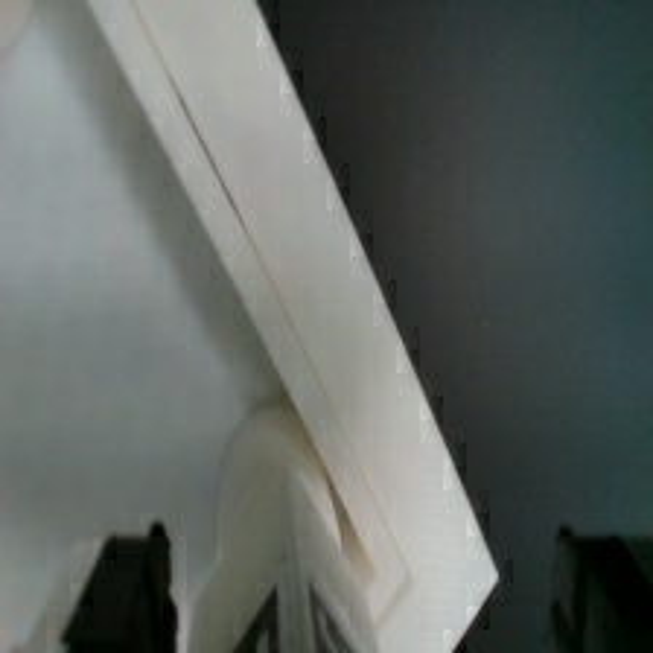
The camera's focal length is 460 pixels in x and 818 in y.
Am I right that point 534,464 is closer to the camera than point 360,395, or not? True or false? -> False
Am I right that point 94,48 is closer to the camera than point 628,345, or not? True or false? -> True
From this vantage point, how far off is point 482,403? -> Around 16.1 centimetres.
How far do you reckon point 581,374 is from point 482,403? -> I'd say 4.0 centimetres.
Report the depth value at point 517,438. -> 16.6 centimetres from the camera.
